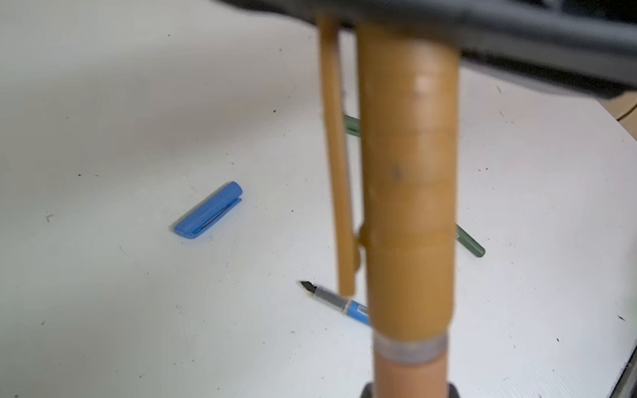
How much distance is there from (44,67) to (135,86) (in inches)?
2.67

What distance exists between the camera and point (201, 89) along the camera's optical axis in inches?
16.34

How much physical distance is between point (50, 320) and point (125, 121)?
160 mm

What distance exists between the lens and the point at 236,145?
0.390 metres

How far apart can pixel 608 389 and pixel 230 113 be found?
1.452 ft

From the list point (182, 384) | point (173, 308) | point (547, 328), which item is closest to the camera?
point (182, 384)

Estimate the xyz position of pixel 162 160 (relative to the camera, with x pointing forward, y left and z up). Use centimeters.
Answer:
(37.1, 12.7, 3.2)

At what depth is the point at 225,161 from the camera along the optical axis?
0.379 metres

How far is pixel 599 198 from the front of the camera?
0.434 metres

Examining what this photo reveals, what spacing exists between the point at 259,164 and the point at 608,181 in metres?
0.447

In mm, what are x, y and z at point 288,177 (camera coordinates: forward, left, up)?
(382, 24, 20)

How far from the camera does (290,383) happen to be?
299mm

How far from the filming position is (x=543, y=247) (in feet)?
1.262

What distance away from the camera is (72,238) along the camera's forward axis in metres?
0.331

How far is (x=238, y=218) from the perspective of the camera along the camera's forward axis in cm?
35.5

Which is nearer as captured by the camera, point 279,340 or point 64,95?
point 279,340

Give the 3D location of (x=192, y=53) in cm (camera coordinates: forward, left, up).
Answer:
(43.5, 12.3, 14.1)

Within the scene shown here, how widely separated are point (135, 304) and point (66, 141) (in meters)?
0.145

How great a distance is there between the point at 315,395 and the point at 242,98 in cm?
27.1

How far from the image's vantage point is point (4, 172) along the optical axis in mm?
349

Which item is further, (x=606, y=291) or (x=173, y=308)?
(x=606, y=291)

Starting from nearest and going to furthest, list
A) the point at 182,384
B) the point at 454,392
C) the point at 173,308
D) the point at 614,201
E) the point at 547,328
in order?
the point at 454,392
the point at 182,384
the point at 173,308
the point at 547,328
the point at 614,201

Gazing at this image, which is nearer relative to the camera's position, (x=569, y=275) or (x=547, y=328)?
(x=547, y=328)
